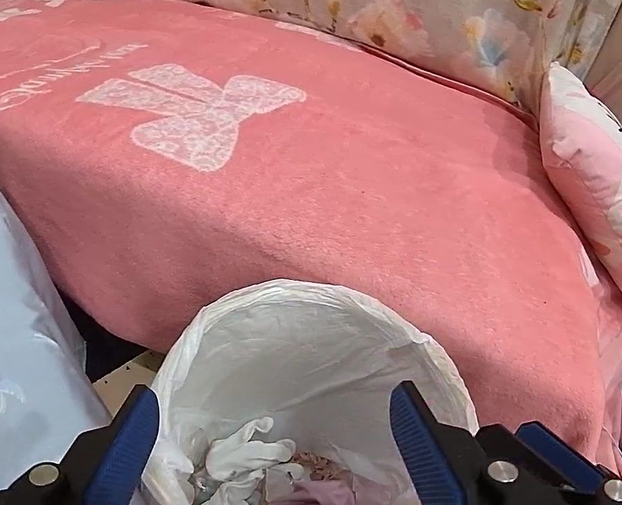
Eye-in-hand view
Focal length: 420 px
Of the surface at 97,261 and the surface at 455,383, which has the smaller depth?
The surface at 455,383.
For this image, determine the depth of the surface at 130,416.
Approx. 0.098 meters.
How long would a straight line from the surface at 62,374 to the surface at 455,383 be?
Approx. 0.297 meters.
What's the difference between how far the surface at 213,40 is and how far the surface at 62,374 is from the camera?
Approx. 0.422 meters.
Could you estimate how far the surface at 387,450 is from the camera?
Approx. 0.379 meters.
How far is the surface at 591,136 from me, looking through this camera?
Approx. 0.496 meters.
